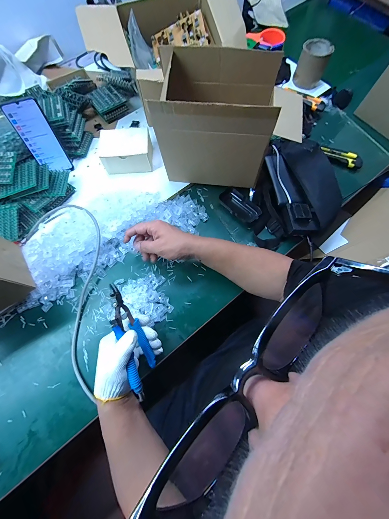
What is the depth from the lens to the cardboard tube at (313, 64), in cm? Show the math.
Opposite edges: (323, 38), (299, 88)
Real size across the line of sight ≈ 16.5 cm
Size in pixels = √((323 - 299)² + (88 - 38)²) = 55 px
Focal length ≈ 220 px
Distance = focal length × real size / size in pixels = 220 × 16.5 / 55 = 66.0 cm
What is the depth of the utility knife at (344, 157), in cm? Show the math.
Opposite edges: (322, 151), (362, 161)
Real size across the line of sight ≈ 11.5 cm
Size in pixels = √((362 - 322)² + (161 - 151)²) = 41 px
Distance = focal length × real size / size in pixels = 220 × 11.5 / 41 = 61.7 cm
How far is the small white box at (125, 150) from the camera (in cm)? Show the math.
Opposite edges: (97, 150), (152, 150)
Real size across the line of sight ≈ 14.2 cm
Size in pixels = 152 - 97 = 55 px
Distance = focal length × real size / size in pixels = 220 × 14.2 / 55 = 56.8 cm
